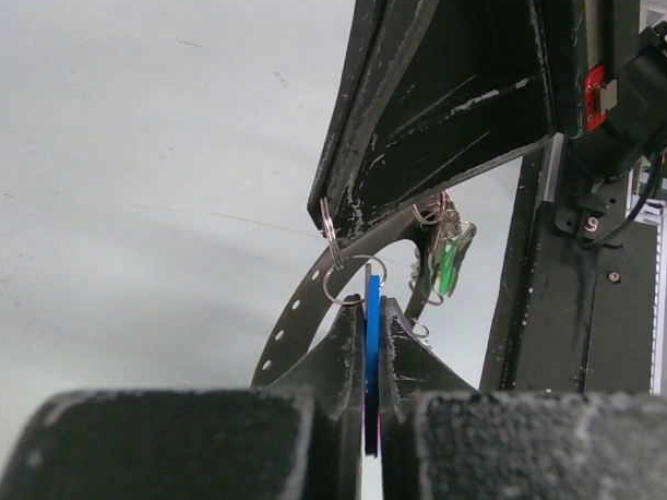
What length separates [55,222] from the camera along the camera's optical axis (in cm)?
46.1

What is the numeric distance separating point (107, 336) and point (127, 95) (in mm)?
258

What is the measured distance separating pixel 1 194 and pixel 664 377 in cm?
63.1

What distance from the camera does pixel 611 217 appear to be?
1.431 ft

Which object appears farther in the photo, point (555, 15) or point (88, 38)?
point (88, 38)

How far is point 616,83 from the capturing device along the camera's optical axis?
12.9 cm

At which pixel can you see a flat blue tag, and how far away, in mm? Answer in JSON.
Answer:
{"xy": [372, 347], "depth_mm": 101}

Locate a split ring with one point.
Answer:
(356,282)

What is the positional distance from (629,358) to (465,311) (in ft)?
0.49

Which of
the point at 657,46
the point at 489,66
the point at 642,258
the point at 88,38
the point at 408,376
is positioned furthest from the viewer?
the point at 88,38

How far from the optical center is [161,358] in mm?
410

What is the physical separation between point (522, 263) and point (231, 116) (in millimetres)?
333

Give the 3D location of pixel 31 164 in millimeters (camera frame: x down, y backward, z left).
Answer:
(-84, -485, 292)

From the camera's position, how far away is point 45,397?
40.0 cm

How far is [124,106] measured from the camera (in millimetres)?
511

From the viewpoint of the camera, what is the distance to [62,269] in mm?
443

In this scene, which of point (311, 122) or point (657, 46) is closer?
point (657, 46)

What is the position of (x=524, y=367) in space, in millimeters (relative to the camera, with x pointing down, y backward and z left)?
(102, -393, -166)

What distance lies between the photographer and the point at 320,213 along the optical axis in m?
0.15
